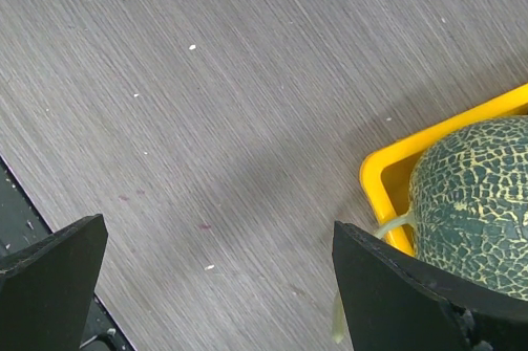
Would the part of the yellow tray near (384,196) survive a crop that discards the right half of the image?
no
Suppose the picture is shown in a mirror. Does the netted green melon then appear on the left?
yes
